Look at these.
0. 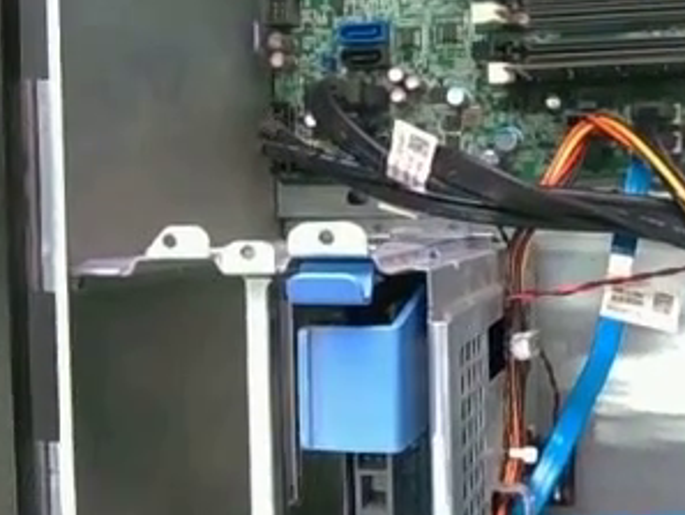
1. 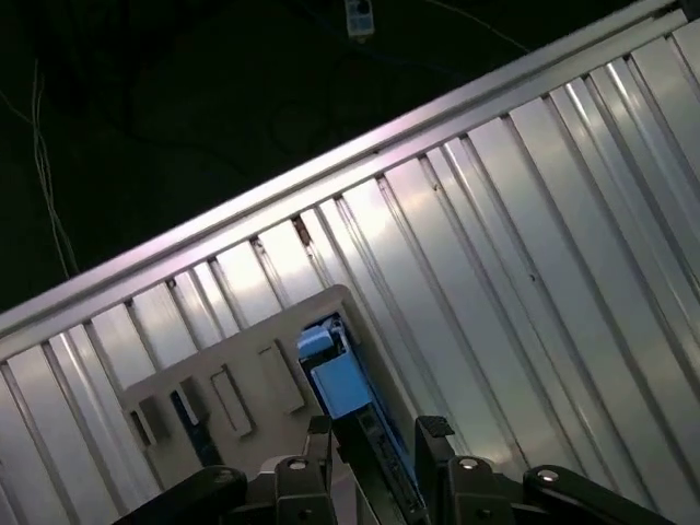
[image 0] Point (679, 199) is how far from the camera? 0.252 m.
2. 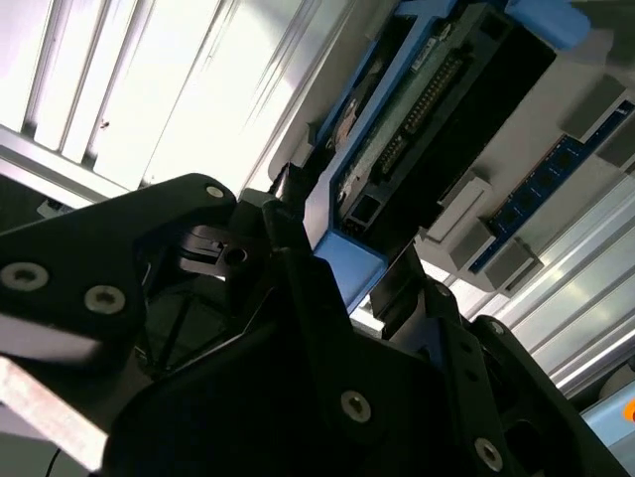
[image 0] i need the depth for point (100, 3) 0.227 m.
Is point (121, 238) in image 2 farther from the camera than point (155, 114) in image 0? No.
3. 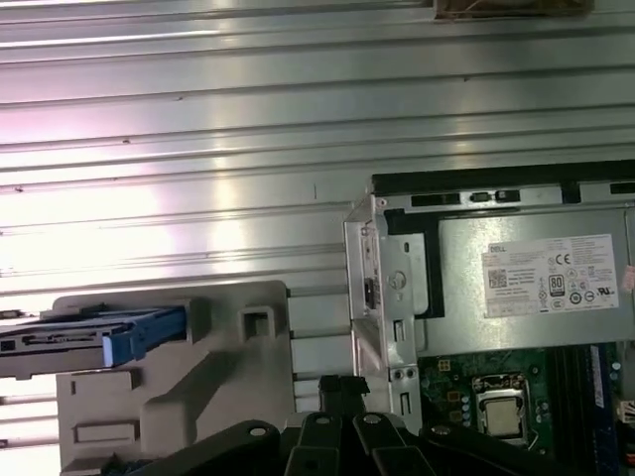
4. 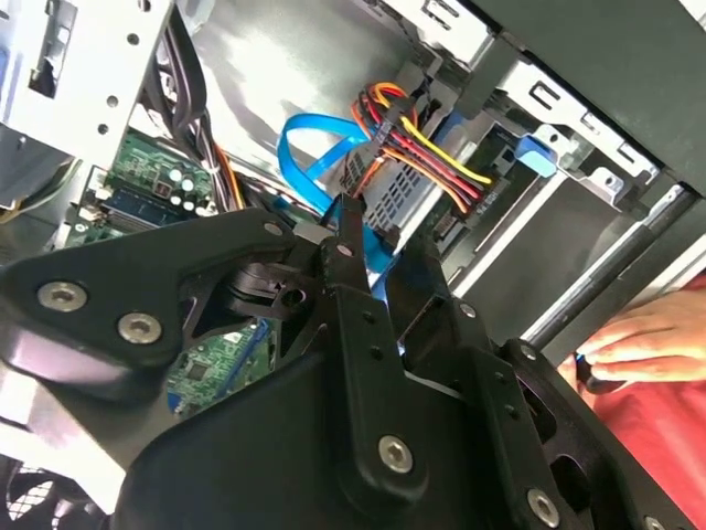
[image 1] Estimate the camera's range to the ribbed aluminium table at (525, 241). 0.366 m.
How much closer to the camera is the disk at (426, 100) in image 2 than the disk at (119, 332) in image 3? 0.124 m.
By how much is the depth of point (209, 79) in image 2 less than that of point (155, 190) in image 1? 0.970 m.
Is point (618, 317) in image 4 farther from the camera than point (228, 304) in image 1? Yes.
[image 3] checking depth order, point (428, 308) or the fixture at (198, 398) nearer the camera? Point (428, 308).
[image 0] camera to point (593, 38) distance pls 0.301 m.
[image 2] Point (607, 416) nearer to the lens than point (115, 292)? No.
